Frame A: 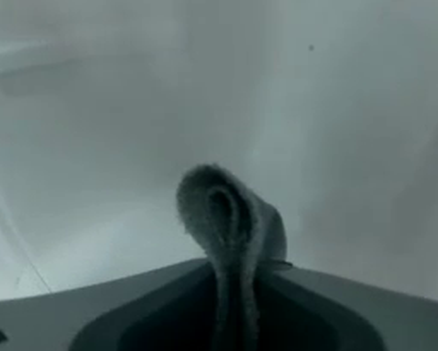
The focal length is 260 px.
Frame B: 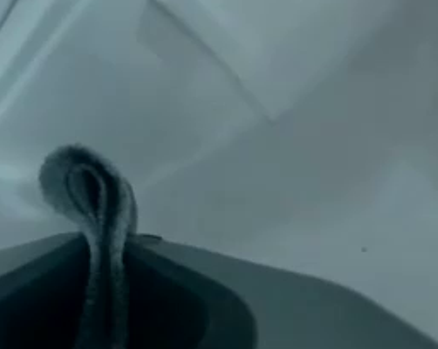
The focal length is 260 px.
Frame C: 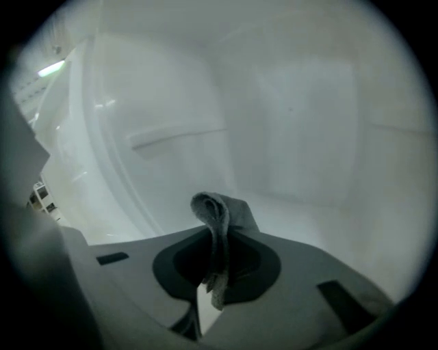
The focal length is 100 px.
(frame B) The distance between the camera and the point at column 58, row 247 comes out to 0.078 m.
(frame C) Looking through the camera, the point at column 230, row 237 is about 0.081 m away.
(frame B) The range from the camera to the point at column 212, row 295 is 0.073 m.
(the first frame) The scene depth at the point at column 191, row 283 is 0.085 m.
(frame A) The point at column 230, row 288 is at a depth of 0.095 m.
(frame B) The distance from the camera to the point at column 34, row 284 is 0.059 m.
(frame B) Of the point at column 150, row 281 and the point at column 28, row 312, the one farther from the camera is the point at column 150, row 281.
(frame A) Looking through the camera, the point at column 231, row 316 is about 0.095 m away.
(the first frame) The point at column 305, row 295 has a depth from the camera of 0.073 m.
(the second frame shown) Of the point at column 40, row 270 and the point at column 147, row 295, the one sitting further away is the point at column 147, row 295.
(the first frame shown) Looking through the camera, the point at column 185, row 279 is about 0.085 m away.
